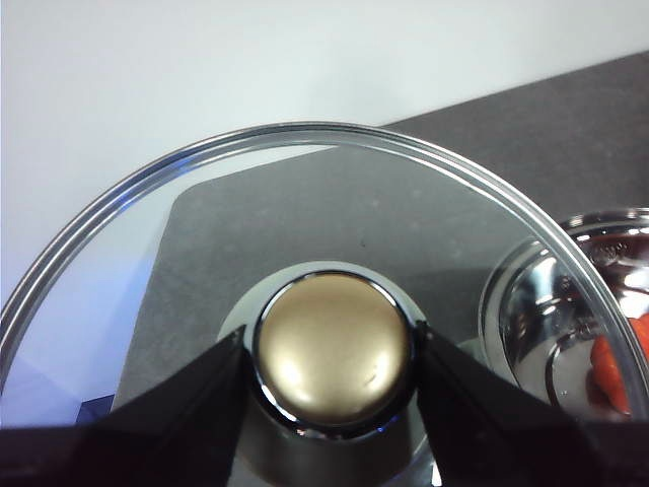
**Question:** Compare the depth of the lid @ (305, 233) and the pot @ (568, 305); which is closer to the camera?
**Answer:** pot

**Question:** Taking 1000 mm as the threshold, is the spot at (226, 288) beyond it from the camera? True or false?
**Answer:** False

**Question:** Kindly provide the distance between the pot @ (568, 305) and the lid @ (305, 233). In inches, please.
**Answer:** 16

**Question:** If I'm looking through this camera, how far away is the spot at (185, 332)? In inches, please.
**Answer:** 25

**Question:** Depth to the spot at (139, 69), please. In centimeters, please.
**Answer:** 72

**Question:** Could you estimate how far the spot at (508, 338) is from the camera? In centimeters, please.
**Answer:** 37

